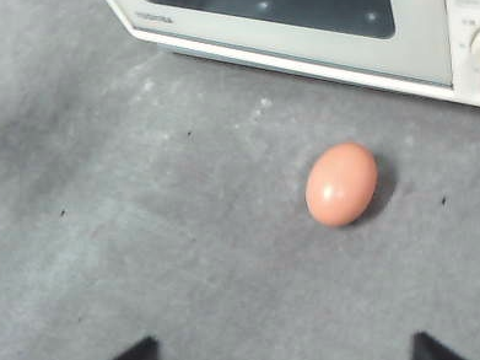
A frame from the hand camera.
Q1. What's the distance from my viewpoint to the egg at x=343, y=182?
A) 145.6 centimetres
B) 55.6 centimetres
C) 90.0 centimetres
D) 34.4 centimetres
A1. D

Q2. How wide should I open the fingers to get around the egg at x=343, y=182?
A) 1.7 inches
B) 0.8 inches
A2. A

